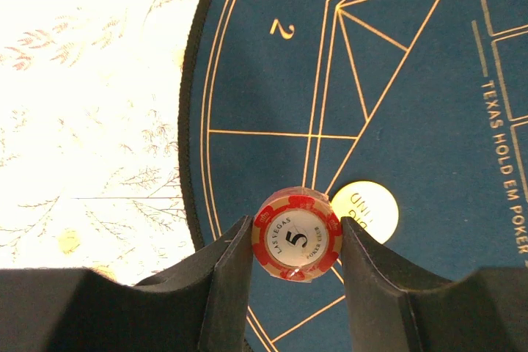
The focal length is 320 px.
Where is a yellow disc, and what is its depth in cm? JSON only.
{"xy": [364, 202], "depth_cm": 23.1}
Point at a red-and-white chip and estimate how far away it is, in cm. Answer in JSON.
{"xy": [297, 229], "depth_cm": 13.3}
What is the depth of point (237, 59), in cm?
22.8
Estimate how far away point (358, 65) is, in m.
0.228
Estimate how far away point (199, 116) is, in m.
0.232
